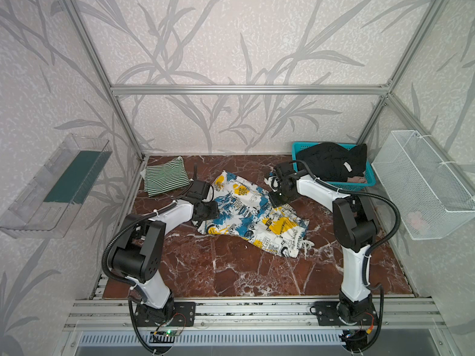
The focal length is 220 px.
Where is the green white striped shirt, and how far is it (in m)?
(159, 178), 1.103 m
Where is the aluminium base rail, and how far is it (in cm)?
(87, 314), 76.3 cm
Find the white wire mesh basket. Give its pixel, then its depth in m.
(425, 207), 0.785 m
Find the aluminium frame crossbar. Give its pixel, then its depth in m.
(116, 89), 0.957 m
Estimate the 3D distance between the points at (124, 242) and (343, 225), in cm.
51.0
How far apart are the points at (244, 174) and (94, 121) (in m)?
0.693
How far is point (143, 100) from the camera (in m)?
1.026
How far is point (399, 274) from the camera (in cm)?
84.3
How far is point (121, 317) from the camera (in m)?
0.769
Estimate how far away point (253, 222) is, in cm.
95.7
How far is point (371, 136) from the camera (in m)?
1.137
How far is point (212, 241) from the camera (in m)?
0.924
